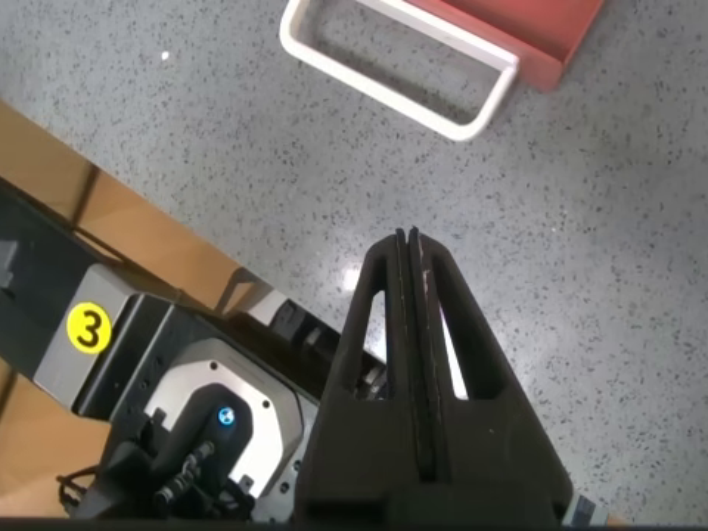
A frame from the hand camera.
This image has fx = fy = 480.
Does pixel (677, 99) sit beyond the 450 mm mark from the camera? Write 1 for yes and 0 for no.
0
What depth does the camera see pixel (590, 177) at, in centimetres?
30.3
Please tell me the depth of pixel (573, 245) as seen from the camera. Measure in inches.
12.2
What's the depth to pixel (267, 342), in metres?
0.483
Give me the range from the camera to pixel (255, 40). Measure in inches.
14.2
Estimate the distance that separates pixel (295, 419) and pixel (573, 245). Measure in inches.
11.1
